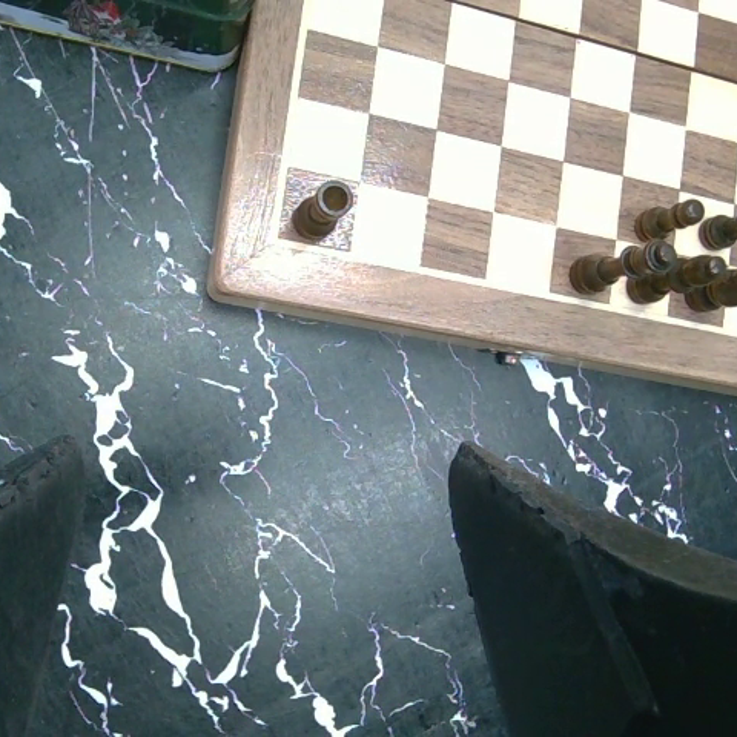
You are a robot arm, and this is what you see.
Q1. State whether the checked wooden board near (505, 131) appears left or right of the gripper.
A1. Right

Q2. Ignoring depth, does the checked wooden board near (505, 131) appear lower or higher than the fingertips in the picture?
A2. Higher

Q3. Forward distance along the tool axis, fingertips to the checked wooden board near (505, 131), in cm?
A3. 18 cm

